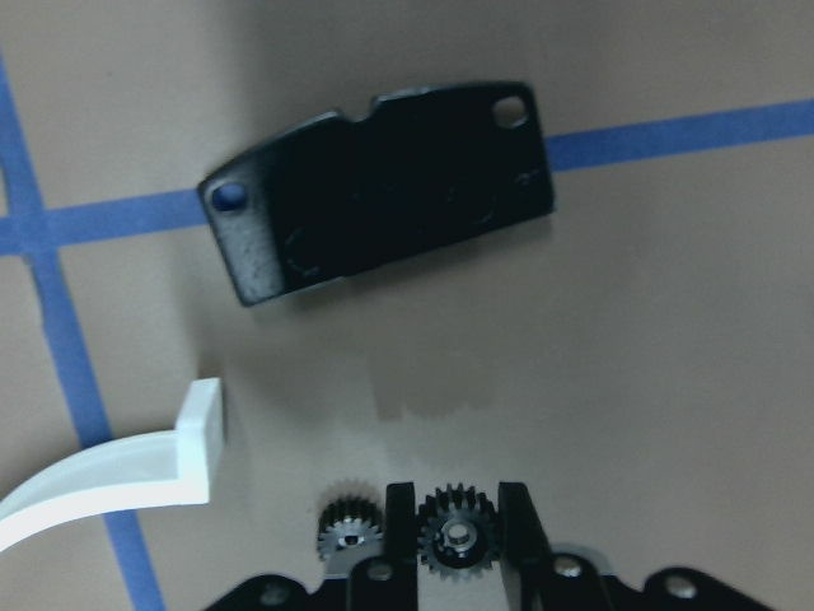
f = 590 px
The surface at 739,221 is 0.000 m above the table.
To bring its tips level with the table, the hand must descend 0.030 m.
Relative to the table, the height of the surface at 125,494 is 0.025 m.
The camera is 0.166 m above the table.
